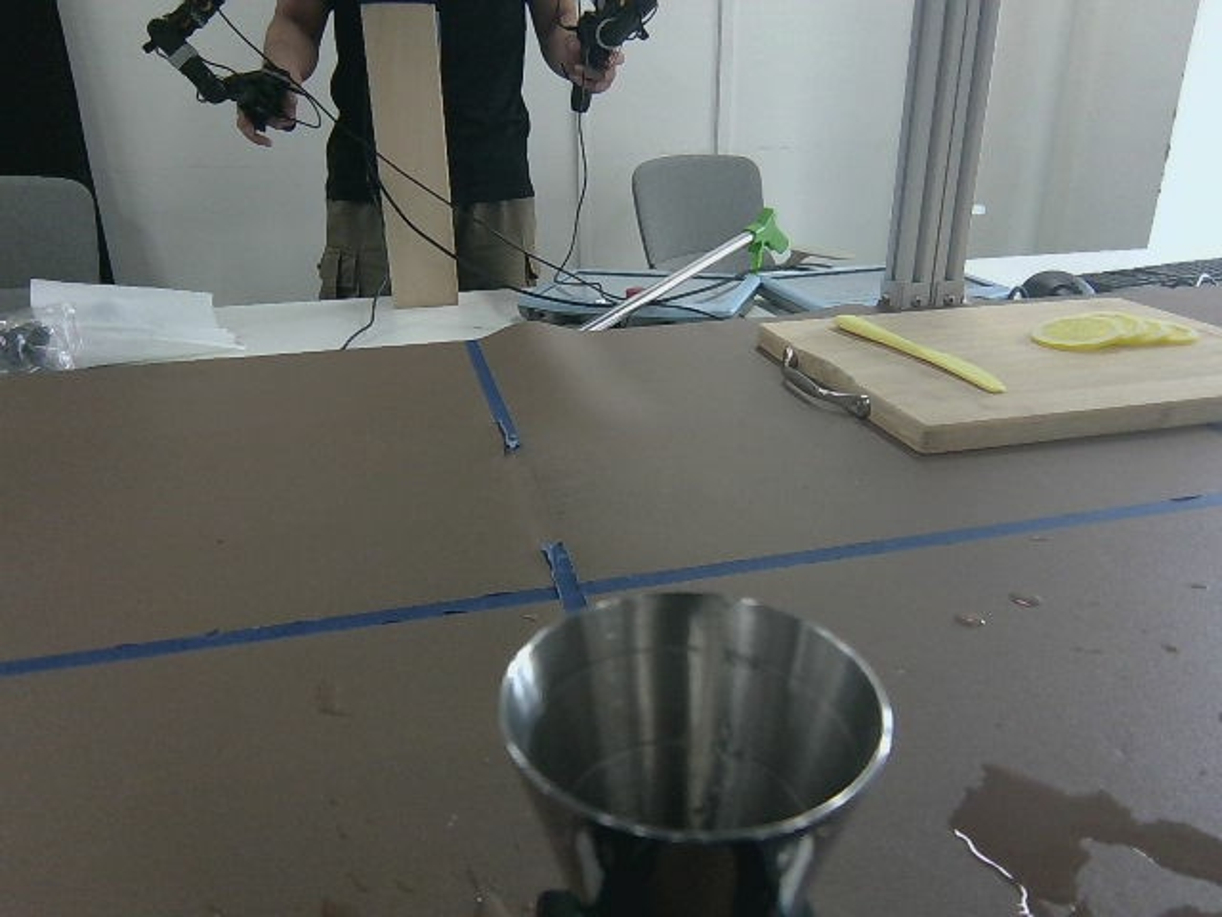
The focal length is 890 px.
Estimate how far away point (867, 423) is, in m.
0.530
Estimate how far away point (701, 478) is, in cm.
46.1
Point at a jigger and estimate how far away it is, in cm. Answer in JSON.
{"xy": [697, 736], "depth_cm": 19.1}
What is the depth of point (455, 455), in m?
0.493
